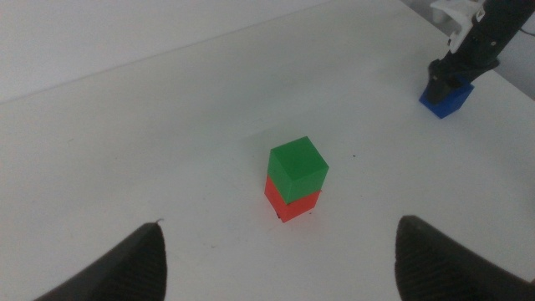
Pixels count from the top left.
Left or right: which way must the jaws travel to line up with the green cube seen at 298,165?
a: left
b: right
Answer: b
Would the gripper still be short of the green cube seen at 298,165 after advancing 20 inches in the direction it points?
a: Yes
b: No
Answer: b
